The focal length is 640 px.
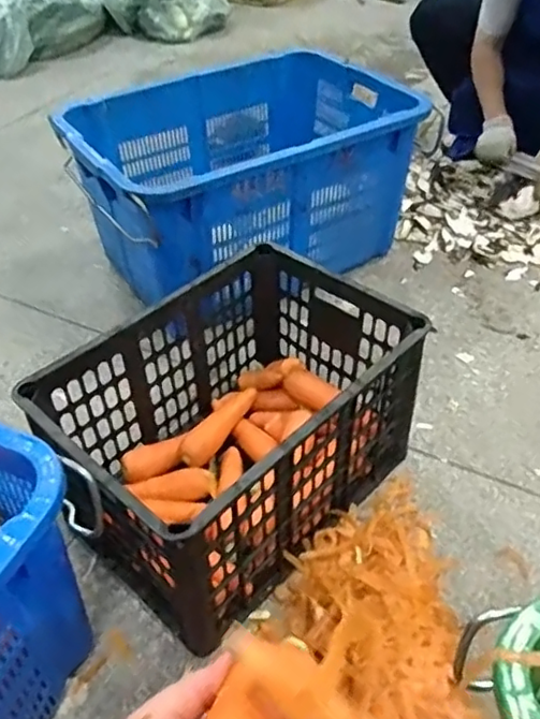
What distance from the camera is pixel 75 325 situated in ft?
4.621

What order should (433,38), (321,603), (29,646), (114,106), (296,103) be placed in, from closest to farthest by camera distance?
1. (29,646)
2. (321,603)
3. (114,106)
4. (296,103)
5. (433,38)

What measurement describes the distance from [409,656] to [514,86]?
1.445m

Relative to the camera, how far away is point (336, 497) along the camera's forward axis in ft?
3.215

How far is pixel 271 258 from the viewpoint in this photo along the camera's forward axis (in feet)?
3.487

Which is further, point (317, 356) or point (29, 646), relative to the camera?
point (317, 356)

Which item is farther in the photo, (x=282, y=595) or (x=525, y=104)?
(x=525, y=104)

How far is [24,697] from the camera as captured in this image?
69.5 cm

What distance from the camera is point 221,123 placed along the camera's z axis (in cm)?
159.1

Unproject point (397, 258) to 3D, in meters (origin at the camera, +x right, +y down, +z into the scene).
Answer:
(0.304, -0.242, 1.532)

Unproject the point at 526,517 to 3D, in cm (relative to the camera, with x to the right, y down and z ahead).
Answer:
(40.1, 24.8, 100.7)

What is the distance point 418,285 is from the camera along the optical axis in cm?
144.9

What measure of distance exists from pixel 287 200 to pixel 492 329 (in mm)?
506

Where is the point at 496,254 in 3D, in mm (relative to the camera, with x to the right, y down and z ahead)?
(539, -249, 1533)

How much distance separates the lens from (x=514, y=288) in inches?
57.22

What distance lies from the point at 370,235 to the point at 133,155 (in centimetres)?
58.4

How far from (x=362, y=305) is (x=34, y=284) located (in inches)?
34.88

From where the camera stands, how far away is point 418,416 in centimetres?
117.4

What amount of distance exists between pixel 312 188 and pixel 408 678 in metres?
0.886

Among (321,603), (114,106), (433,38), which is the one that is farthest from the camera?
(433,38)

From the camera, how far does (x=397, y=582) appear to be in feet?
2.834

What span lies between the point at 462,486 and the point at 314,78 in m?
1.079
